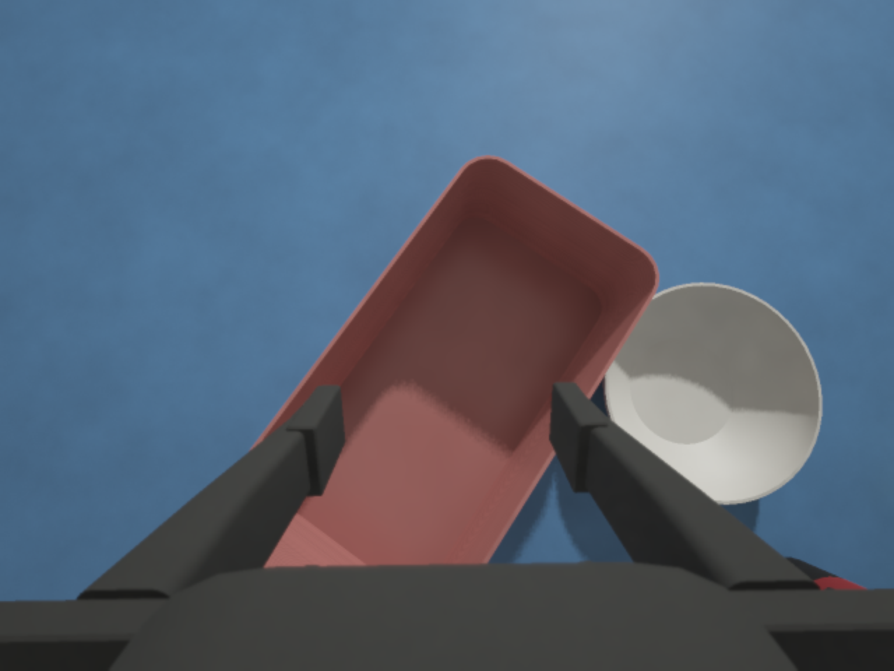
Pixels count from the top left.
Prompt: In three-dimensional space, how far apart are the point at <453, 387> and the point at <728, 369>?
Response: Around 19.4 centimetres

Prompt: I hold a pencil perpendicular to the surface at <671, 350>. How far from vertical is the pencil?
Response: Around 0 deg

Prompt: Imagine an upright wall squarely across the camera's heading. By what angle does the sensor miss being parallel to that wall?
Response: Around 81 deg

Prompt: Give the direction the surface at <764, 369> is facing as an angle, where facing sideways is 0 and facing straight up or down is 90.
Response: Around 48 deg

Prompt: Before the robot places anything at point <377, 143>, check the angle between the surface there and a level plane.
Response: Around 0 deg

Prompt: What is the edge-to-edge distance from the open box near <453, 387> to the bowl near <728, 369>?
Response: Around 0.4 centimetres

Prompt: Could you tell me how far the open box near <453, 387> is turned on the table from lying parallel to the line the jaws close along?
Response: Around 55 deg

